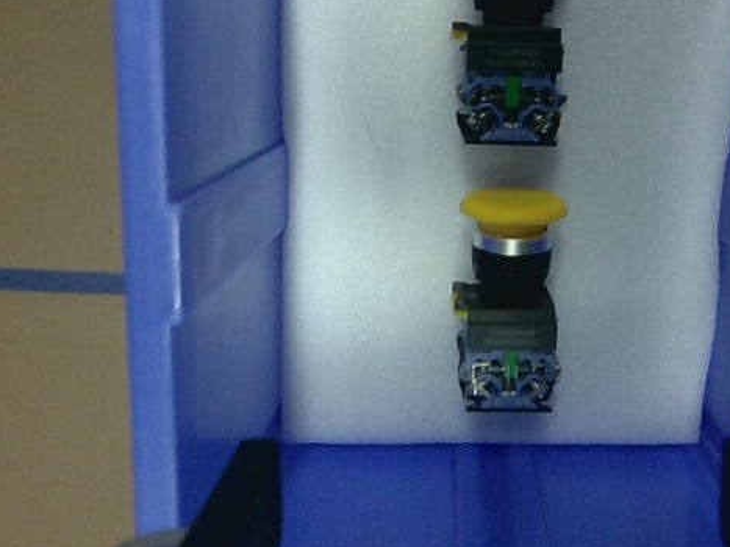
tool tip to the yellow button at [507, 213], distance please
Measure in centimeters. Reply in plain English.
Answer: The yellow button at [507, 213] lies roughly 10.5 centimeters from the fingertips.
